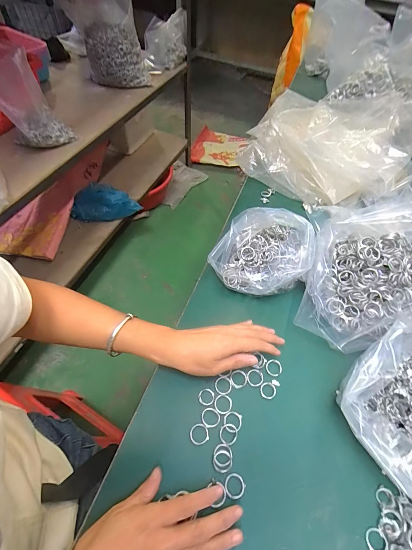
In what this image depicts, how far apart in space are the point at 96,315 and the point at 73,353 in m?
0.866

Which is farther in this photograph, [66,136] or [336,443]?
[66,136]

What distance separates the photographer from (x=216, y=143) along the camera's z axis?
5.768 ft

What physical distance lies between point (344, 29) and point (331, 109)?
28.4 cm

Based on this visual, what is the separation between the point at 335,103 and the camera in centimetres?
76.5

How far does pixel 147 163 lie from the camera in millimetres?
1379

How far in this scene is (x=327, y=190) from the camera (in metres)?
0.533

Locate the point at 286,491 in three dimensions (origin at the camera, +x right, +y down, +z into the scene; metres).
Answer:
(0.091, 0.244, 0.305)

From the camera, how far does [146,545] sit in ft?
0.796

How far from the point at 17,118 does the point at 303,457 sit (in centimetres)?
99.0

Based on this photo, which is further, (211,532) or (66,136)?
(66,136)

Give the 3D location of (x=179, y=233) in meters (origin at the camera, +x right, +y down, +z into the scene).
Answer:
(-0.146, -0.228, 1.499)

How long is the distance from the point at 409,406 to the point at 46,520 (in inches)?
17.21

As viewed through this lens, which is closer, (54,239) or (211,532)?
(211,532)

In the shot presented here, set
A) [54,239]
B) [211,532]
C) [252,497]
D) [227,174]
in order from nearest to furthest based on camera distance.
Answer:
1. [211,532]
2. [252,497]
3. [54,239]
4. [227,174]

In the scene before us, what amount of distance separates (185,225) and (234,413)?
4.154 feet

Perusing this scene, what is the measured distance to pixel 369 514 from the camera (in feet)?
0.972

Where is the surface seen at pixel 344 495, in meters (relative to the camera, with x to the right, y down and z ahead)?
(0.156, 0.248, 0.305)

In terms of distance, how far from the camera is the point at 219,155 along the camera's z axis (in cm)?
171.4

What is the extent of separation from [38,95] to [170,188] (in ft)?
2.431

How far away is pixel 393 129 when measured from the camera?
0.666 m

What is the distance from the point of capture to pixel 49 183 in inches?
28.13

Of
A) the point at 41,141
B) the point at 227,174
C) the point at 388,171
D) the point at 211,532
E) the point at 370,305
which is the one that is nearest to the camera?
the point at 211,532
